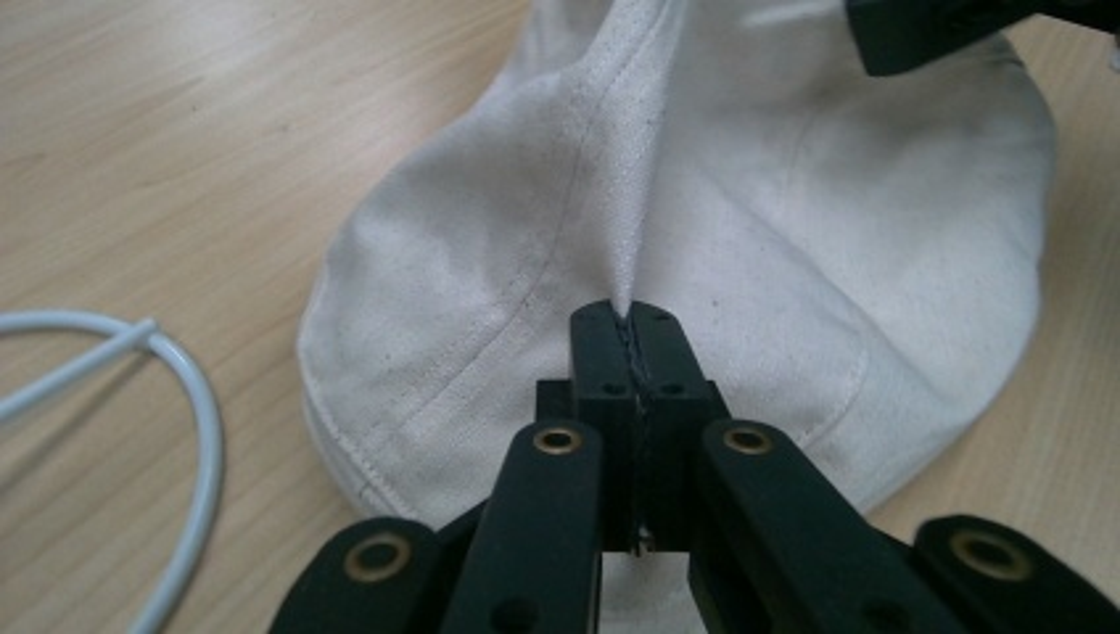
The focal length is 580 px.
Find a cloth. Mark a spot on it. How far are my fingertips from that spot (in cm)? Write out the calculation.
Where the fingertips would meet: pixel (611, 327), depth ≈ 11.2 cm
Cloth: pixel (709, 215), depth ≈ 15.5 cm
Ahead = object depth - fingertip depth = 15.5 - 11.2 = 4.3 cm
Right of the fingertips ≈ 3.0 cm
Down from the fingertips ≈ -3.0 cm
Straight-line distance = √(ahead² + right² + down²) = √(4.3² + 3.0² + (-3.0)²) = 6.0 cm
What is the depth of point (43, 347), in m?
0.178
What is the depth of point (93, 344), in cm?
17.8
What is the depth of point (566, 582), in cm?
5.0
